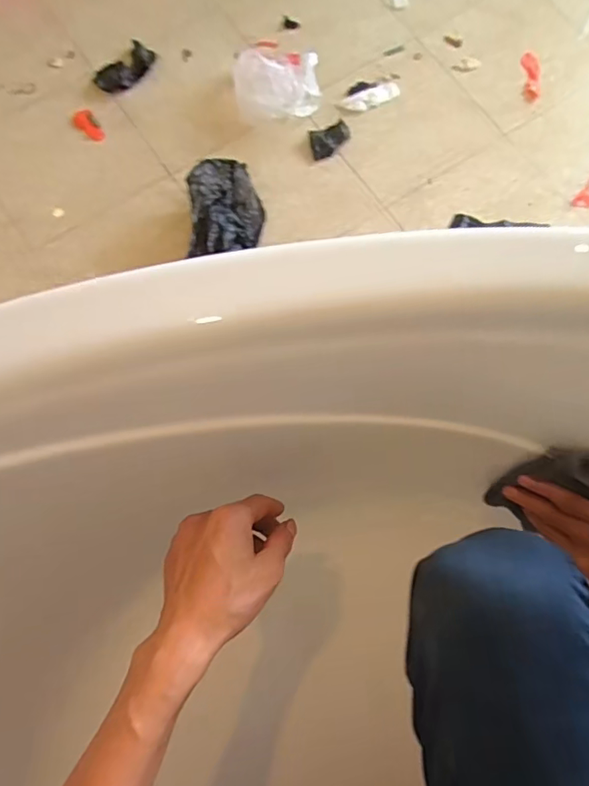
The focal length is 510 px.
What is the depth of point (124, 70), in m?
1.02
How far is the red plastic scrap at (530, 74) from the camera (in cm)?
105.1
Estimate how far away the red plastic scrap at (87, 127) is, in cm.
99.8
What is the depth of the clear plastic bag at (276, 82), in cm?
100.5
